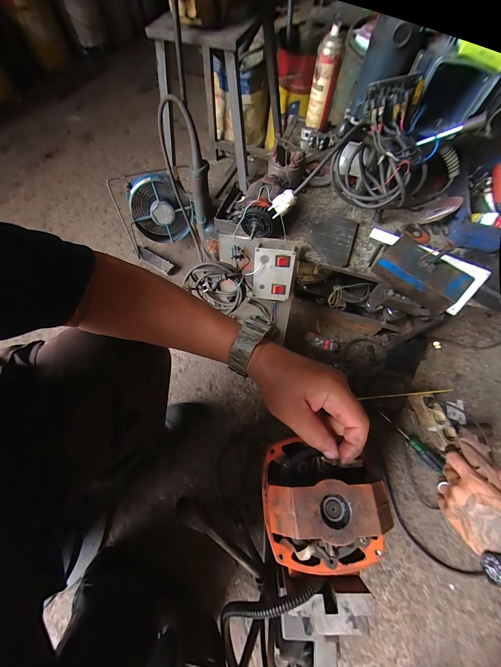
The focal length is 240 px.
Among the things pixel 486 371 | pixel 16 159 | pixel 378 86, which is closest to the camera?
pixel 378 86

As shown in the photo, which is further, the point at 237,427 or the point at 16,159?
the point at 16,159

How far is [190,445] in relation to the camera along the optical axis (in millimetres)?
655

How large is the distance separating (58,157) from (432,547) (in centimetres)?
198.0

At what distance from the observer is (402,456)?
0.66 m

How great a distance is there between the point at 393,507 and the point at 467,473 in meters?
0.34

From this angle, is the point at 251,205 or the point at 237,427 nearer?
the point at 251,205

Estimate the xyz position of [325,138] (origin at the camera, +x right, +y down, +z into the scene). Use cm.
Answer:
(21.3, -55.3, 66.8)

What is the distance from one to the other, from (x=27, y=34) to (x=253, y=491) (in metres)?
2.29

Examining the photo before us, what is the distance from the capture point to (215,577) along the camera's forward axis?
0.56 metres

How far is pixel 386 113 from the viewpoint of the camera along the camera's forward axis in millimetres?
415

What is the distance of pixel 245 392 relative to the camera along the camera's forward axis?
2.384 feet

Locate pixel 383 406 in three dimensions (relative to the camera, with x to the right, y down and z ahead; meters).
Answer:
(0.393, 0.215, 0.701)

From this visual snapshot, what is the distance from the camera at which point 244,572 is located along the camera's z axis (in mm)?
564

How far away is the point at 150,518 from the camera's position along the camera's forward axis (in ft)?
1.99

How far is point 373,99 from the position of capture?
41.5cm

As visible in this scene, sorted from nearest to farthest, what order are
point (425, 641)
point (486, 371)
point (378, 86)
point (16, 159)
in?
point (378, 86)
point (425, 641)
point (486, 371)
point (16, 159)

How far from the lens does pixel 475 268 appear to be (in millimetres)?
476

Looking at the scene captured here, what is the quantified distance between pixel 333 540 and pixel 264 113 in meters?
1.41

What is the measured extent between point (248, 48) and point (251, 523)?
5.157 ft

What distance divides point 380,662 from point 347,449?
2.242ft

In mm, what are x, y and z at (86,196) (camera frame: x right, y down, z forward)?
(-708, -590, 1019)

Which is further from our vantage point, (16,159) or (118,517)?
(16,159)
